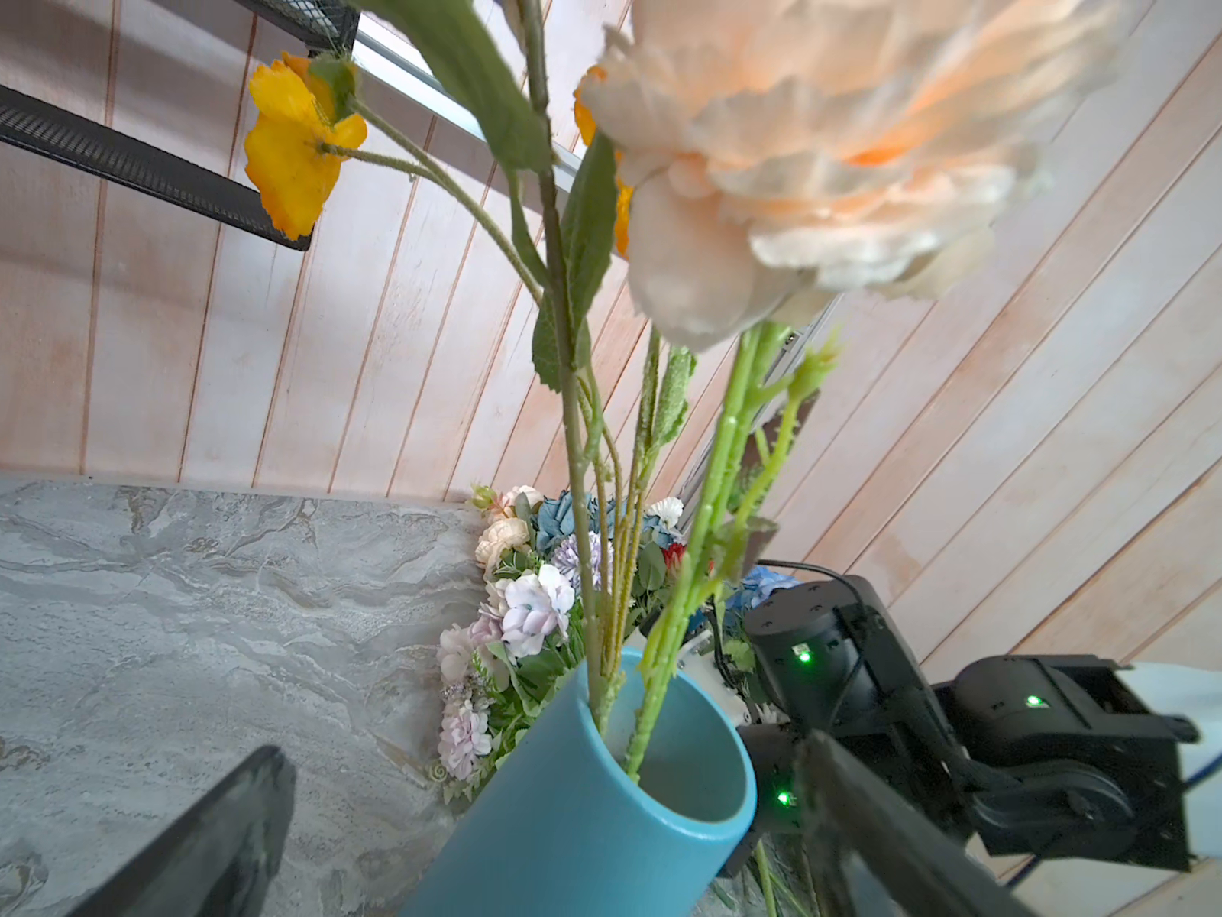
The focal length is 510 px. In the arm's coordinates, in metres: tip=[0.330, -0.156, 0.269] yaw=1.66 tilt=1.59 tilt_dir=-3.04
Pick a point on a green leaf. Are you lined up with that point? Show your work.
Green leaf: pixel (471, 49)
Spot straight below the gripper: below the picture
Error right in the picture ~ -0.055 m
Error up in the picture ~ 0.053 m
Picture right, in the arm's axes = (cos(yaw), sin(yaw)) = (cos(1.66), sin(1.66)) = (-0.089, 0.996)
Picture up, in the arm's axes = (-sin(yaw), cos(yaw)) = (-0.996, -0.089)
Move = error right * picture right + error up * picture up = -0.055 * (-0.089, 0.996) + 0.053 * (-0.996, -0.089) = (-0.048, -0.059) m
New position = tip + move = (0.330, -0.156) + (-0.048, -0.059) = (0.282, -0.215) m
Length of the move = sqrt((-0.048)**2 + (-0.059)**2) = 0.076 m
Lined up (within 0.02 m)? 0.076 >= 0.02, so no
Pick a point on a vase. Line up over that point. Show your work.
Vase: pixel (567, 842)
Spot straight below the gripper: below the picture
Error right in the picture ~ 0.042 m
Error up in the picture ~ 0.038 m
Picture right, in the arm's axes = (cos(yaw), sin(yaw)) = (cos(1.66), sin(1.66)) = (-0.089, 0.996)
Picture up, in the arm's axes = (-sin(yaw), cos(yaw)) = (-0.996, -0.089)
Move = error right * picture right + error up * picture up = 0.042 * (-0.089, 0.996) + 0.038 * (-0.996, -0.089) = (-0.042, 0.038) m
New position = tip + move = (0.330, -0.156) + (-0.042, 0.038) = (0.288, -0.118) m
Length of the move = sqrt((-0.042)**2 + 0.038**2) = 0.057 m
Lined up before the move (within 0.02 m)? 0.057 >= 0.02, so no
